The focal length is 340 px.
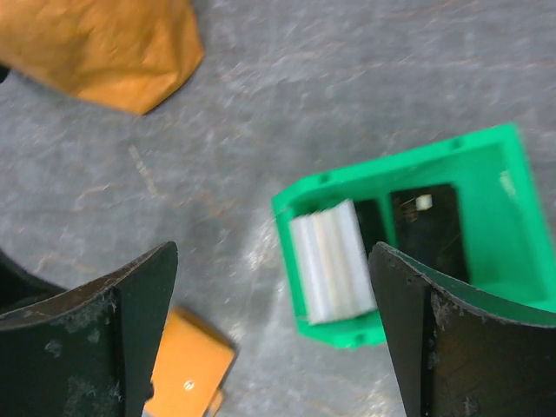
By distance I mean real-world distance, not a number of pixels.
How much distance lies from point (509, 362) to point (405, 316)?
49mm

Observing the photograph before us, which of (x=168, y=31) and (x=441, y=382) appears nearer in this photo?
(x=441, y=382)

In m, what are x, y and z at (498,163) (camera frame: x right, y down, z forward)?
(0.152, -0.032, 0.231)

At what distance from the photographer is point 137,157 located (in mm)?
384

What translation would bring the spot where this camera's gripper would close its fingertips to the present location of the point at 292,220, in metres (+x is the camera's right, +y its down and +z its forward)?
(0.015, -0.009, 0.131)

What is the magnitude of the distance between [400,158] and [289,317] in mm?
178

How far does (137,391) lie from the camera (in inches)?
4.22

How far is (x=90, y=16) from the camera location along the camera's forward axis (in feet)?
0.92

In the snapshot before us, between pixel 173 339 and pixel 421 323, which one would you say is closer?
pixel 421 323

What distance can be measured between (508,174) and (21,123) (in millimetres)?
539

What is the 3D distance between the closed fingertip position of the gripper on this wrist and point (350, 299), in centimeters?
13.3

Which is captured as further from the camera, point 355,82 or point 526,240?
point 355,82

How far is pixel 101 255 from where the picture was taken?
0.39m

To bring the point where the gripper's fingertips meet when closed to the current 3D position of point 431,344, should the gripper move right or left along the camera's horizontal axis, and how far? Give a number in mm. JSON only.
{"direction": "right", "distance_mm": 44}

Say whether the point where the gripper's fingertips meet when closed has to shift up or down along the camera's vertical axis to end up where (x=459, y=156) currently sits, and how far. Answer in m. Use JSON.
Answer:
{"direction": "up", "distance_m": 0.055}

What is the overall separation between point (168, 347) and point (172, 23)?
32.2 centimetres

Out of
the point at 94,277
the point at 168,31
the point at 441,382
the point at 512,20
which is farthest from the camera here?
the point at 94,277

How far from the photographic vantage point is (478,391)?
72 millimetres

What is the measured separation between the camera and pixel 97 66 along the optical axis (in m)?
0.33

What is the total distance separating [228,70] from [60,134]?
0.759ft

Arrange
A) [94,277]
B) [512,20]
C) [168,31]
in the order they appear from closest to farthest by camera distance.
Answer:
[512,20], [168,31], [94,277]

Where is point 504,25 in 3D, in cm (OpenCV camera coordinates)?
(19.5, -15.8, 28.9)

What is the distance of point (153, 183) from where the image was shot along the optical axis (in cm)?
37.5

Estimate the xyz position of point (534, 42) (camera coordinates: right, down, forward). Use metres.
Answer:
(0.215, -0.140, 0.281)

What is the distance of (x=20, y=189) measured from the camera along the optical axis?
431 mm

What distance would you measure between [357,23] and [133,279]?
32.1 cm

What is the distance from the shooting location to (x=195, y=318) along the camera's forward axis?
348mm
